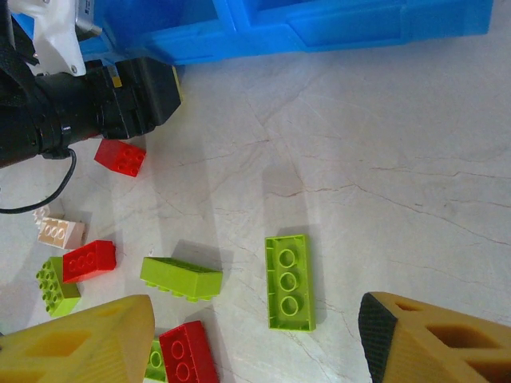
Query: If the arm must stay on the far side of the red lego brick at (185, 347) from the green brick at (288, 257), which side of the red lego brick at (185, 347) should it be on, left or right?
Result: left
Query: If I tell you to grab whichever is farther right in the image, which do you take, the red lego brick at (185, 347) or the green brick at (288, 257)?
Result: the green brick
